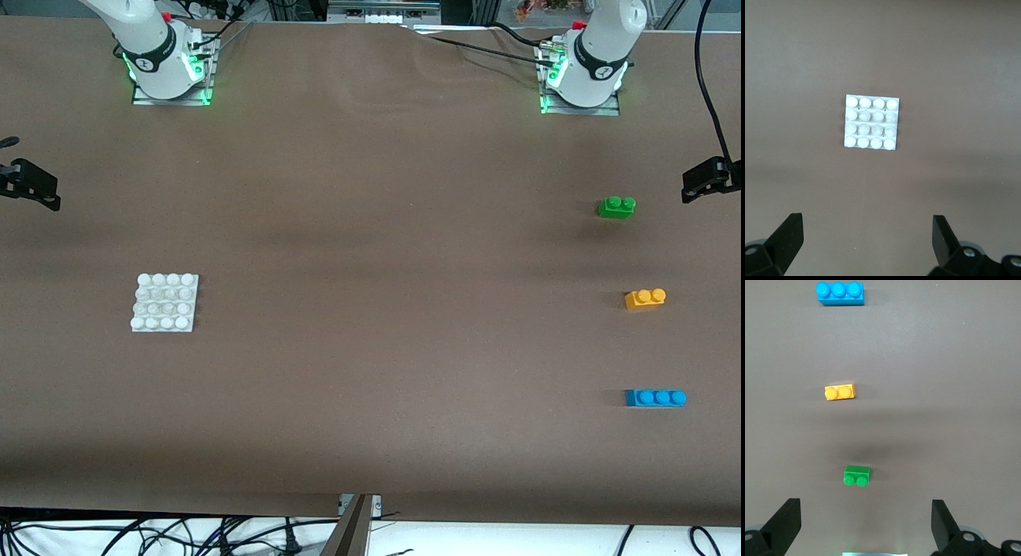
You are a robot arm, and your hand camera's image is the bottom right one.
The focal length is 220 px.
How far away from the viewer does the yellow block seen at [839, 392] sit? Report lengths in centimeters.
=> 50.8 cm
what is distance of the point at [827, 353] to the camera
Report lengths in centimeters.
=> 52.1 cm
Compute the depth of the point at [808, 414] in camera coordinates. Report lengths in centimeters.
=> 55.6 cm
